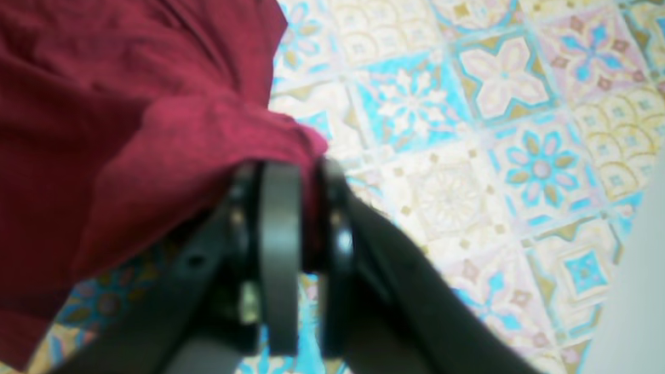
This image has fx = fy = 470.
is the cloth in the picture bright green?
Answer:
no, the cloth is a dark red.
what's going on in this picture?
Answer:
a blurry dark gripper is at a bunched-up dark red cloth over a surface with a colorful floral tile pattern.
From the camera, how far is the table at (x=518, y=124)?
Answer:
41.6 centimeters
